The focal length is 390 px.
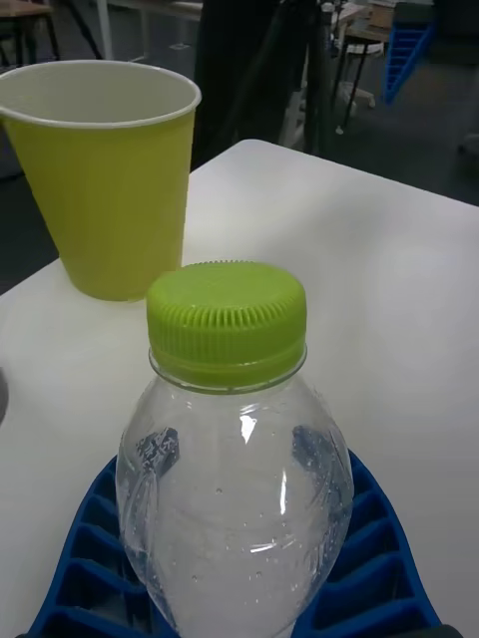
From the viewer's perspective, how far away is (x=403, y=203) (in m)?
0.766

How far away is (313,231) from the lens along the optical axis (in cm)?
67.0

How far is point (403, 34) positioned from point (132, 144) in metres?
0.244

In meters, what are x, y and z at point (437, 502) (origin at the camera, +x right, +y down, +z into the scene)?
(0.186, 0.169, 0.362)

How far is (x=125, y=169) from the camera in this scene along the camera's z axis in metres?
0.375

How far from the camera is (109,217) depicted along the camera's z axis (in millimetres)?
413

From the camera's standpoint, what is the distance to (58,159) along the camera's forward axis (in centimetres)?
35.7

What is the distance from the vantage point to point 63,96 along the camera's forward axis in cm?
46.5

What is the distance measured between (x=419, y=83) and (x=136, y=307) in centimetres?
514.0

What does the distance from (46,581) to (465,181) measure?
316.0 cm

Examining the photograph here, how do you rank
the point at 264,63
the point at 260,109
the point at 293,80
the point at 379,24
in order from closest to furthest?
the point at 264,63 < the point at 293,80 < the point at 260,109 < the point at 379,24

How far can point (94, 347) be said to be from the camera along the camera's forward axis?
455mm

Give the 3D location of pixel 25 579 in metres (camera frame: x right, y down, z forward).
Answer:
(-0.161, 0.196, 0.294)

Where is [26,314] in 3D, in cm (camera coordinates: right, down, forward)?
(-26.1, -0.8, 48.1)

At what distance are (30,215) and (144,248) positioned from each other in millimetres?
1669

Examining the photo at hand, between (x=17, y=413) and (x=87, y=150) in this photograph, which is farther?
(x=17, y=413)

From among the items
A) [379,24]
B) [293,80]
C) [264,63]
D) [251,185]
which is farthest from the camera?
[379,24]

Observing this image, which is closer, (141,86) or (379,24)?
(141,86)

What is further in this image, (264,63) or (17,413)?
(264,63)

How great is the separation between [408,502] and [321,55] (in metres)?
1.271

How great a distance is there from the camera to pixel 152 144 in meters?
0.369

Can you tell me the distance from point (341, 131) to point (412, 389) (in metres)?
3.195

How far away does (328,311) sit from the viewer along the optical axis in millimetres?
534
